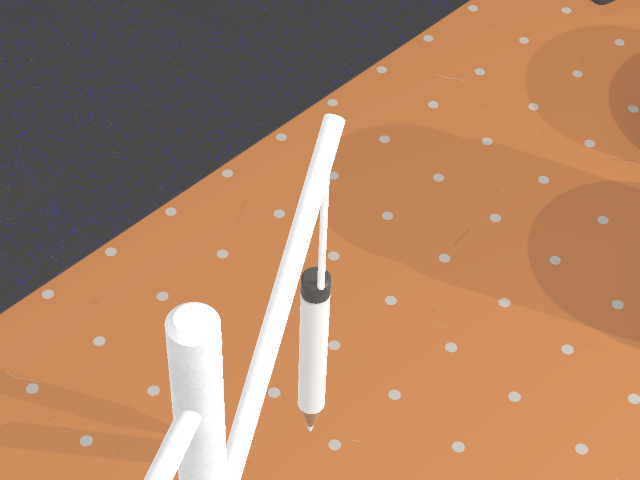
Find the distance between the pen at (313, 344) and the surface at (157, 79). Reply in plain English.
Best guess: 129.2 centimeters.
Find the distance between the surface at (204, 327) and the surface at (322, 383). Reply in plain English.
Best guess: 21.3 centimeters.
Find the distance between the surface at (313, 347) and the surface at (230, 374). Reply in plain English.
Best guess: 10.8 centimeters.
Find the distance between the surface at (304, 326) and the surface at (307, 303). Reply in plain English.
Best guess: 1.4 centimeters.
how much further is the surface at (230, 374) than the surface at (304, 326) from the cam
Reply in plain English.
Around 10.7 centimeters deeper.
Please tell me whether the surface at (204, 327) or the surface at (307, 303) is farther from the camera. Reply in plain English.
The surface at (307, 303) is more distant.
